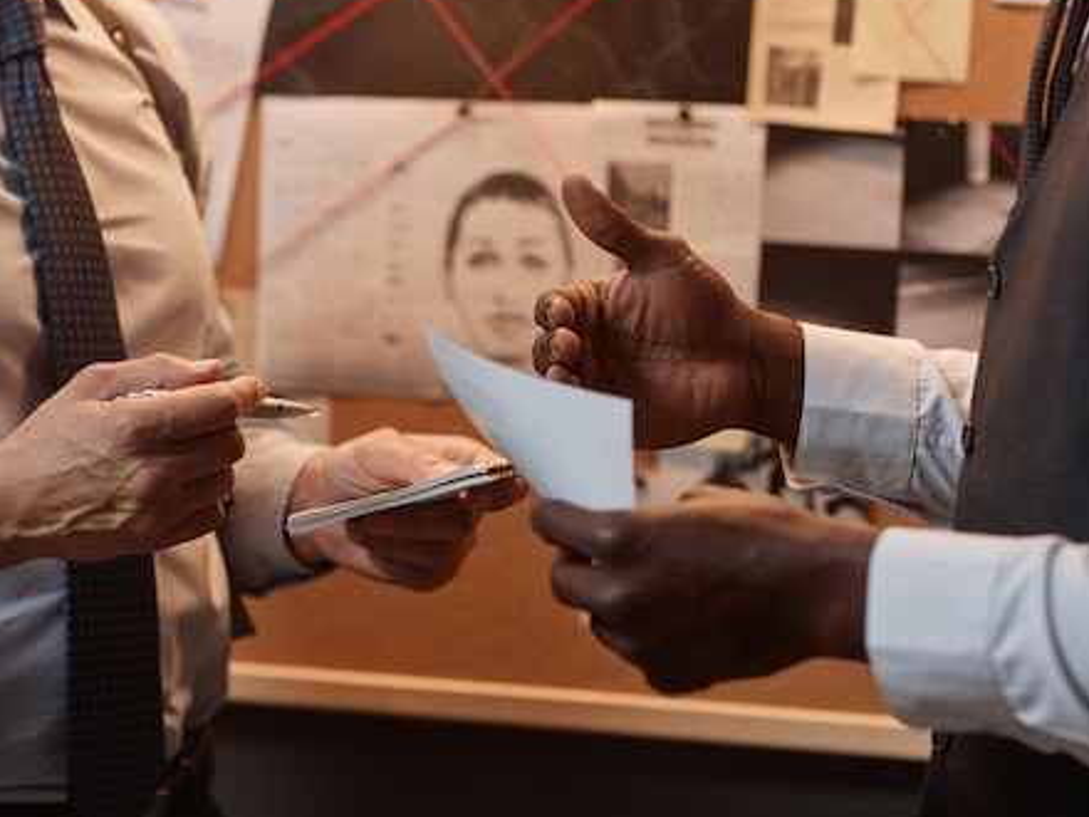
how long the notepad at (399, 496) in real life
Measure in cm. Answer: 14 centimeters
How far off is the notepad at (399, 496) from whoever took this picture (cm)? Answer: 138 centimeters
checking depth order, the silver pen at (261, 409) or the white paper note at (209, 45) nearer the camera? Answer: the silver pen
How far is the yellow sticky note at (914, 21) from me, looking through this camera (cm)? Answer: 189 centimeters
